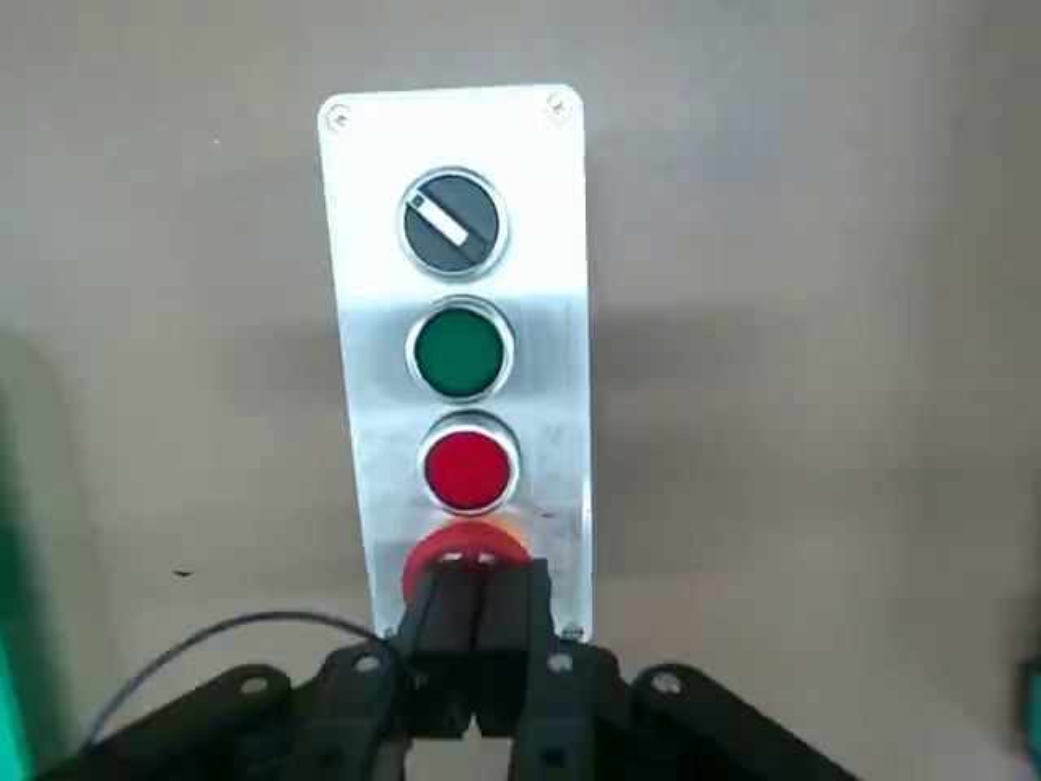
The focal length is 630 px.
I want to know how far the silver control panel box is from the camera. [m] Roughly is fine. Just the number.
0.16

